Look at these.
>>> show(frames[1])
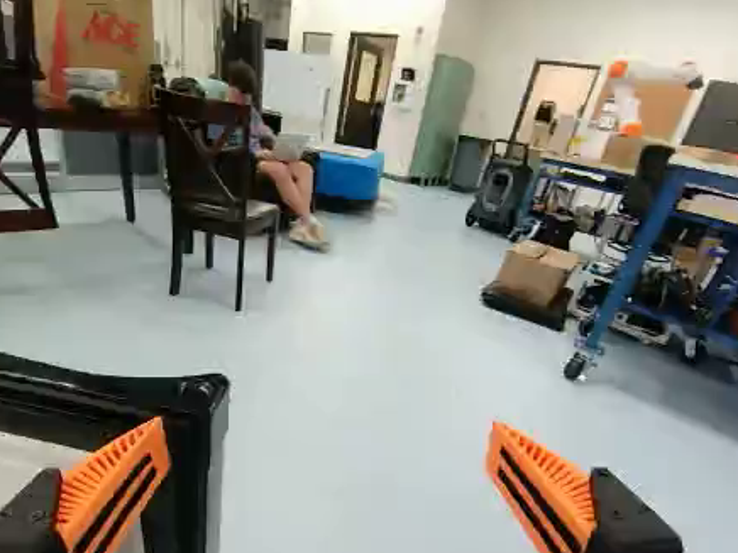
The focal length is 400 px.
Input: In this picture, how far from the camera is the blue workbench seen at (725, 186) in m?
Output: 1.61
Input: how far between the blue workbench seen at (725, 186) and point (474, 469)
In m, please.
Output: 1.36
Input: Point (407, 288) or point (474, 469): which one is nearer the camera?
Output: point (474, 469)
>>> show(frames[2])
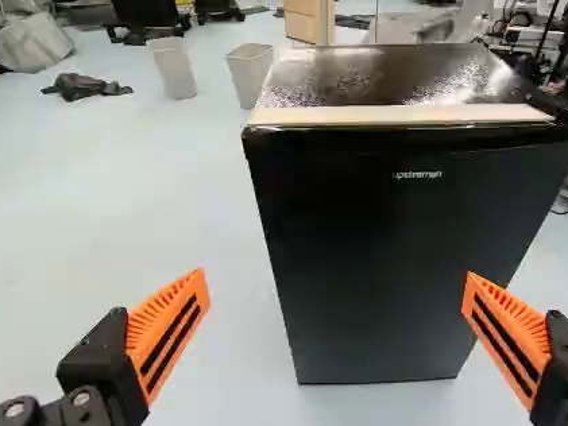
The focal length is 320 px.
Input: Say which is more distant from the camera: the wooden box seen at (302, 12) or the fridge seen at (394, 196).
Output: wooden box
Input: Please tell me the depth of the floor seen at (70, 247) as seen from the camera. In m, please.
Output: 1.55
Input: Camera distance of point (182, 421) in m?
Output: 0.94
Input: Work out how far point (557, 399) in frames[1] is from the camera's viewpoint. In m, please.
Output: 1.78
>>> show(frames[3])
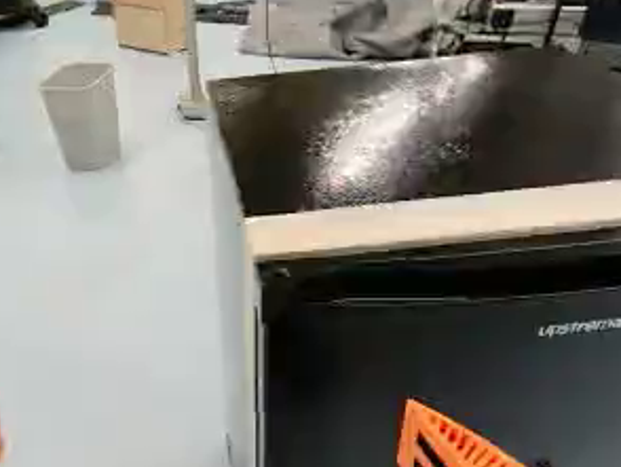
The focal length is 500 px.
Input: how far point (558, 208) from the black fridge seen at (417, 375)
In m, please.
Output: 0.16
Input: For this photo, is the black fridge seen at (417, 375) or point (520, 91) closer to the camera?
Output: black fridge seen at (417, 375)
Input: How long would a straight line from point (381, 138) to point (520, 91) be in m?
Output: 0.20
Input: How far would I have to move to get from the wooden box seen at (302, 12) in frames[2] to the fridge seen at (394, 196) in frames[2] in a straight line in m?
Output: 3.65
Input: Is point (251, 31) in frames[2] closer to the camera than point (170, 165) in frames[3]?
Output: no
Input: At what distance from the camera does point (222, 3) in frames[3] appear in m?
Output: 5.07
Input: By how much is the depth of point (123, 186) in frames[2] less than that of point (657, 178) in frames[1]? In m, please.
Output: 1.71
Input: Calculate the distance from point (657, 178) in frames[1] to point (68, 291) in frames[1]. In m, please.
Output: 4.20
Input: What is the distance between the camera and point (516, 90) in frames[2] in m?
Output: 0.47
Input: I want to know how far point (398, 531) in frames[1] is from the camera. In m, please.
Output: 0.99
